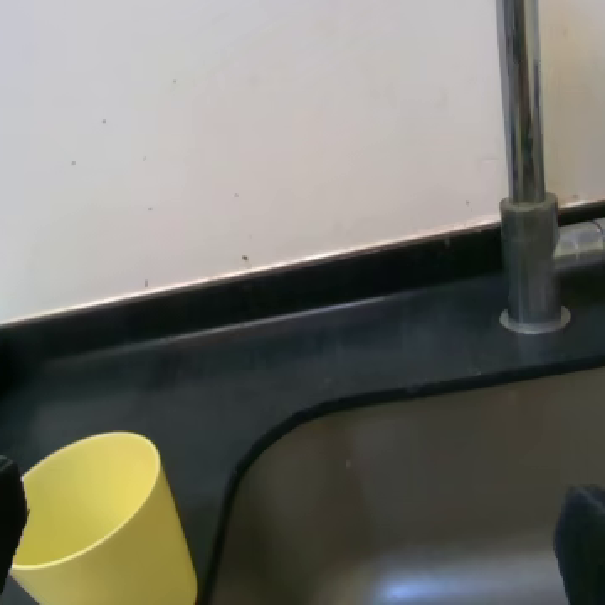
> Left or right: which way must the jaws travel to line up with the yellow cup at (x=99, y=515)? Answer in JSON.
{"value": "left"}
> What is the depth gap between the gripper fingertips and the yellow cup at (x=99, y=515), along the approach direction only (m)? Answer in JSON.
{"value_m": 0.117}
